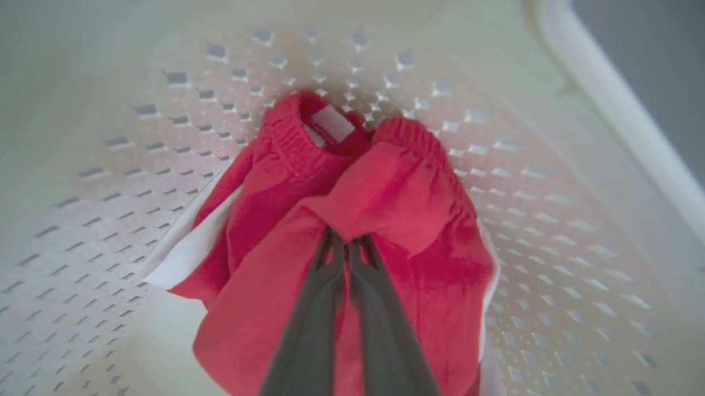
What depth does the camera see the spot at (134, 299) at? Close to 16.5 centimetres.
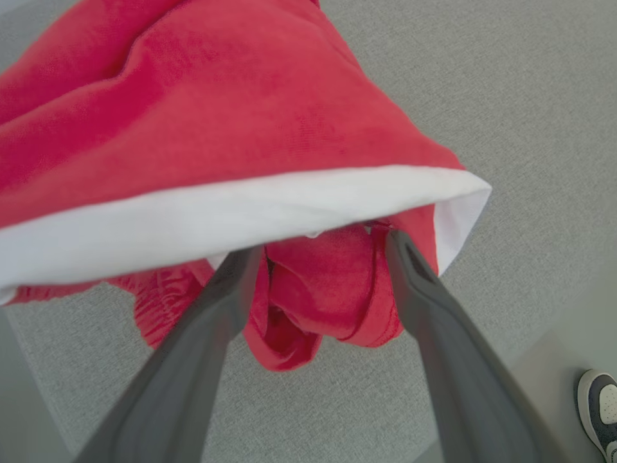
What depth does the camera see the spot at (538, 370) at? Close to 60.2 centimetres.
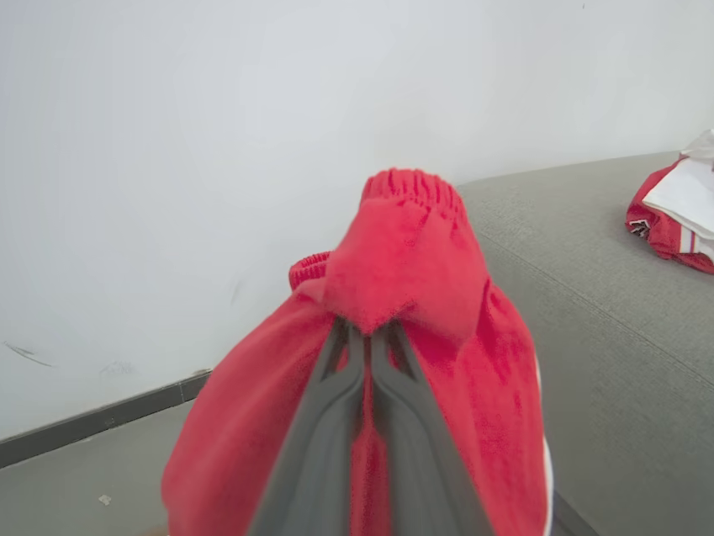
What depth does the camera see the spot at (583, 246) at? Close to 45.6 centimetres.
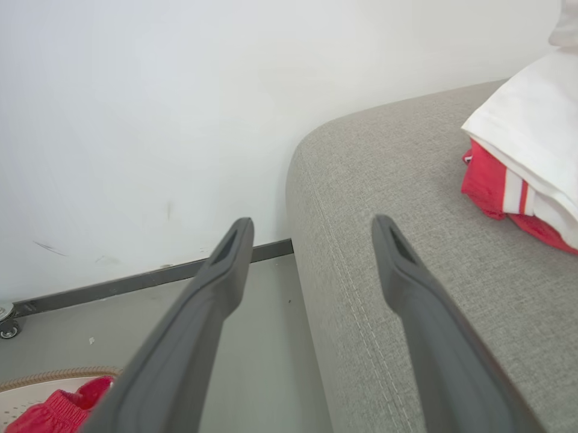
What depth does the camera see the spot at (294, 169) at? Close to 39.8 centimetres.
